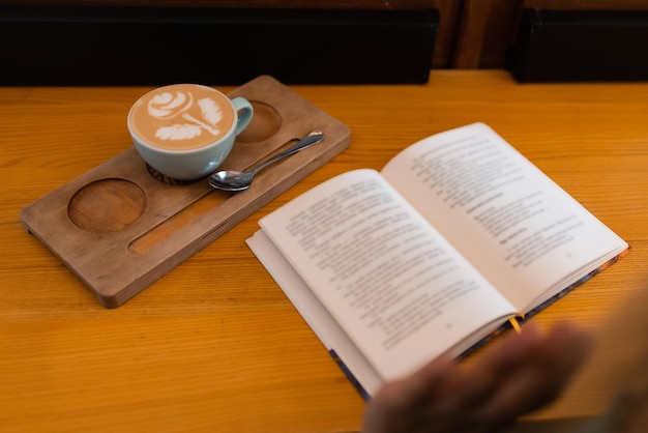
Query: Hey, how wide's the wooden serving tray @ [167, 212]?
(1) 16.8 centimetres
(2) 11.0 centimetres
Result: 2
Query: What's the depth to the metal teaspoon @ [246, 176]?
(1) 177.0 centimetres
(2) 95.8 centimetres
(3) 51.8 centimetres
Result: 2
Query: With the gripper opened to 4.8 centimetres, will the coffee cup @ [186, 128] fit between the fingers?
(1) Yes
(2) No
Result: 2
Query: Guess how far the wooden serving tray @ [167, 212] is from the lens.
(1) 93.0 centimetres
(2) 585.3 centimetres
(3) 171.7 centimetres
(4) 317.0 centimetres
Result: 1
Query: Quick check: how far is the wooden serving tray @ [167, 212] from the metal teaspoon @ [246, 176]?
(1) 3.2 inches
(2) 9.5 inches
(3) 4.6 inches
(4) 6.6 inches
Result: 1
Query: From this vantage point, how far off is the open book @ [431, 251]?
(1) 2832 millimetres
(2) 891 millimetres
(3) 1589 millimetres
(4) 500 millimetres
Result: 2
